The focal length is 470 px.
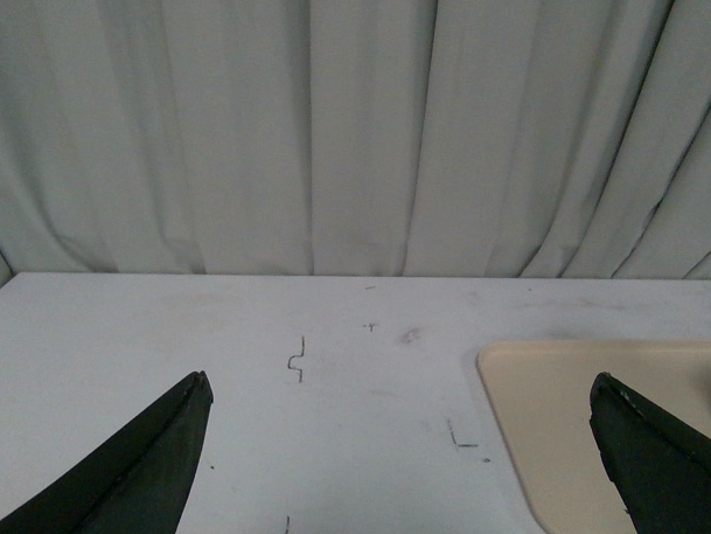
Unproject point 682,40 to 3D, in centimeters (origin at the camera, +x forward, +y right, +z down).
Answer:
(44.9, 31.1, -21.5)

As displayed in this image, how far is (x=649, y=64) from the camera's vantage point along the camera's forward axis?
47.4 centimetres

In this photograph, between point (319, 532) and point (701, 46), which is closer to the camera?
point (319, 532)

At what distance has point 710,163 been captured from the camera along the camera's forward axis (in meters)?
0.524

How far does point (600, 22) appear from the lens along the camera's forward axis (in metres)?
0.454

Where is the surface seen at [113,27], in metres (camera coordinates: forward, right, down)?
(0.440, -0.229, -0.227)

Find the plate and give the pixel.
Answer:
(583, 423)

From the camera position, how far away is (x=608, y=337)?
0.528 meters

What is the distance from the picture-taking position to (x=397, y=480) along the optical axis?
363 millimetres

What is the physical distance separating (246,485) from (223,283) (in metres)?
0.306

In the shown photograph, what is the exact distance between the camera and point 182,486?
8.7cm

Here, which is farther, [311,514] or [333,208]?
[333,208]

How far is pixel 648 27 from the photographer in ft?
1.484

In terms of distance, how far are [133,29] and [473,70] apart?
33.3 centimetres

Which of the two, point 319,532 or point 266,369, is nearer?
point 319,532

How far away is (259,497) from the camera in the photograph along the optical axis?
1.137 feet

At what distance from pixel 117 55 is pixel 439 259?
42.1 centimetres

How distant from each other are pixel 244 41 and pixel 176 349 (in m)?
0.319
